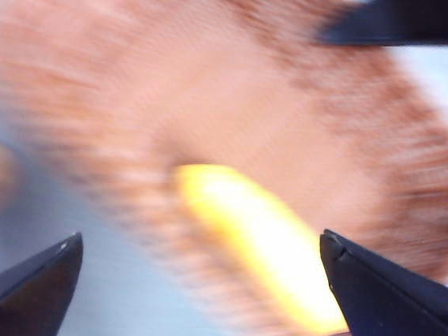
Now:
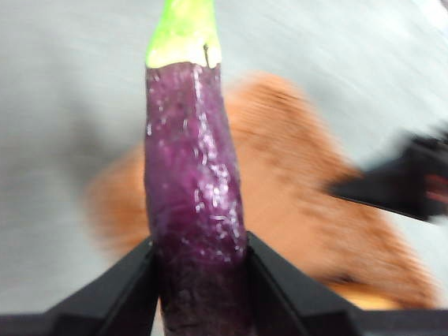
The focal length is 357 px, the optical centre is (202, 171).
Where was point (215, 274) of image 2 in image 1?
moved
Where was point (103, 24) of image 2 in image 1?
out of view
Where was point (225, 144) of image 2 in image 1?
moved
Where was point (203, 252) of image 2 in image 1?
moved
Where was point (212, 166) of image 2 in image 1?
moved
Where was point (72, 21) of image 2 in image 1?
out of view
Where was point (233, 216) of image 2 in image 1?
moved
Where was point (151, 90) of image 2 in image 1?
moved
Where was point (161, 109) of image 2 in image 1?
moved
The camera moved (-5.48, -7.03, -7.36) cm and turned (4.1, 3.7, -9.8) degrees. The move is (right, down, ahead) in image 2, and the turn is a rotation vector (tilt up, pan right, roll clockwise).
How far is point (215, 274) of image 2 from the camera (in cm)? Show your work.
Same point in image 1: it moved, so can't triangulate
Estimated depth: about 10.5 cm
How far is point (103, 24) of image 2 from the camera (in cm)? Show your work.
Same point in image 1: out of view, so can't triangulate
Estimated depth: about 48.7 cm
